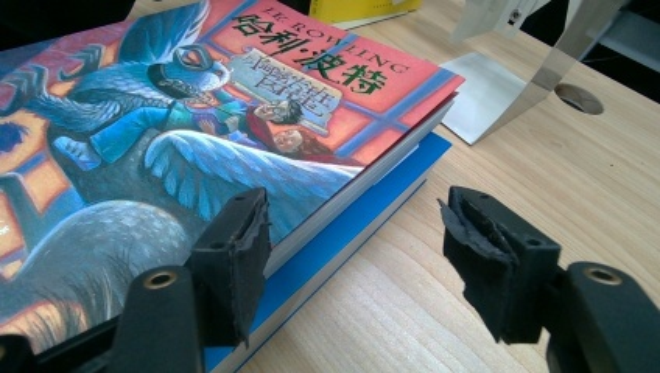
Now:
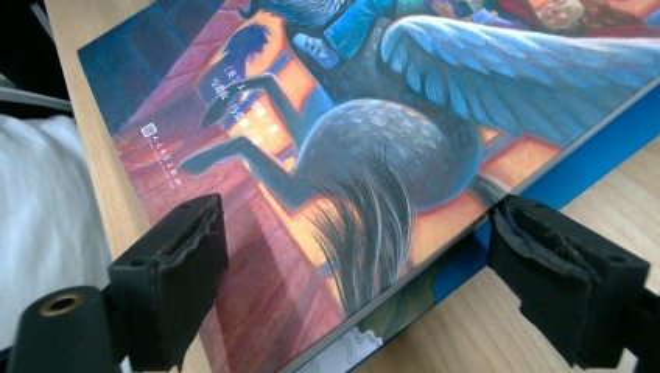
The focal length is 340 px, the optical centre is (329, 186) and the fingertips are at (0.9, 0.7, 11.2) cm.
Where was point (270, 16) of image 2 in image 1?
[31, 117]
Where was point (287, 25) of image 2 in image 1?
[50, 128]
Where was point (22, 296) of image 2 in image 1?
out of view
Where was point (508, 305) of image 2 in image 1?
out of view
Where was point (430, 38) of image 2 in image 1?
[192, 149]
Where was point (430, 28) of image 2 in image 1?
[193, 141]
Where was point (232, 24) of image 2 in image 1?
out of view
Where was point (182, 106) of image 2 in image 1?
out of view
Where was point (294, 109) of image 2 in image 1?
[36, 210]
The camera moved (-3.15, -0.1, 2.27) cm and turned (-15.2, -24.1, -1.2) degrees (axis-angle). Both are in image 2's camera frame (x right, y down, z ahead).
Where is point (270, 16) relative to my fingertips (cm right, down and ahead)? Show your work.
In image 1: (31, 117)
Lens distortion: small
With the camera's turn undone = (31, 117) rotated by (15.2, 24.1, 1.2) degrees = (213, 38)
Disparity in x = 213 - 270 = -57 px
Pixels from centre = 213 - 329 = -116 px
Depth = (focal length * move right - pixels from centre * move ahead) / disparity = (340 * (-3.15) - (-116) * 2.27) / (-57) = (-1071 - (-263.32)) / (-57) = -807.68 / (-57) = 14.2 cm
Right of the camera = (x - centre x) * depth / focal length = (270 - 329) * 14.2 / 340 = -2.5 cm
Down from the camera = (y - centre y) * depth / focal length = (16 - 186) * 14.2 / 340 = -7.1 cm
Offset = (right, down, depth) - fingertips = (-2.5, -7.1, 14.2) - (0.9, 0.7, 11.2) = (-3.4, -7.8, 3.0) cm
Is that point where the fingertips would close? no
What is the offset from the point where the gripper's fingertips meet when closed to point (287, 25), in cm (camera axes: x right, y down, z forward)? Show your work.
In image 1: (50, 128)
Lens distortion: small
With the camera's turn undone = (50, 128) rotated by (15.2, 24.1, 1.2) degrees = (227, 47)
Disparity in x = 227 - 287 = -60 px
Pixels from centre = 227 - 329 = -102 px
Depth = (focal length * move right - pixels from centre * move ahead) / disparity = (340 * (-3.15) - (-102) * 2.27) / (-60) = (-1071 - (-231.54)) / (-60) = -839.46 / (-60) = 14.0 cm
Right of the camera = (x - centre x) * depth / focal length = (287 - 329) * 14.0 / 340 = -1.7 cm
Down from the camera = (y - centre y) * depth / focal length = (25 - 186) * 14.0 / 340 = -6.6 cm
Offset = (right, down, depth) - fingertips = (-1.7, -6.6, 14.0) - (0.9, 0.7, 11.2) = (-2.6, -7.3, 2.8) cm
Is that point where the fingertips would close? no
